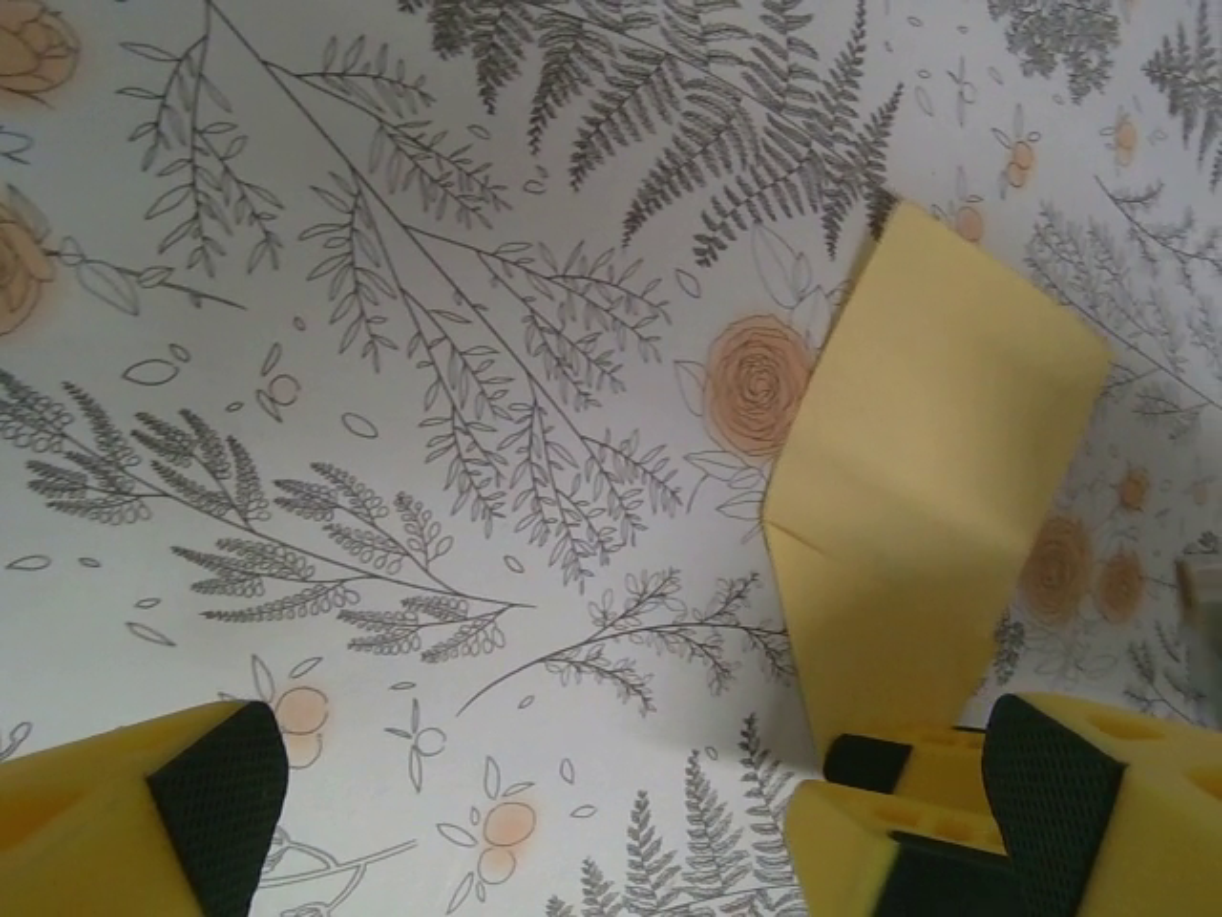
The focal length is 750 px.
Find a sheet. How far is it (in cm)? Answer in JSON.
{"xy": [938, 495], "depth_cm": 23.8}
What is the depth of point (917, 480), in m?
0.234
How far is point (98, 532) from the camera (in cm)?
13.9
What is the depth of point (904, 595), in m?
0.234
